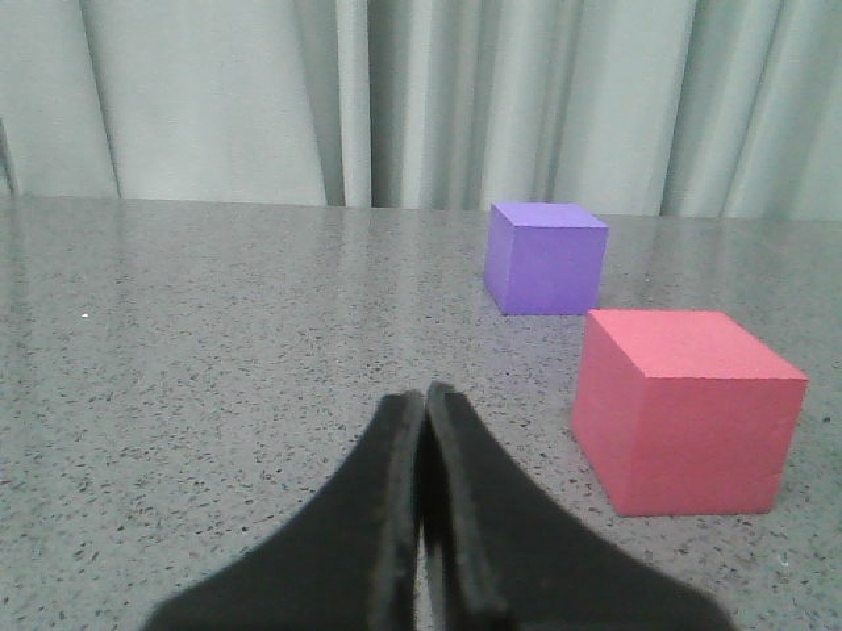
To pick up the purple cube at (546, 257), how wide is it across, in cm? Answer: 8
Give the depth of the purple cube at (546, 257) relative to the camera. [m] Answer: 0.40
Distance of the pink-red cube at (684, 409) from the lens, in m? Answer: 0.23
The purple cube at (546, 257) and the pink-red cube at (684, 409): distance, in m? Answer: 0.19
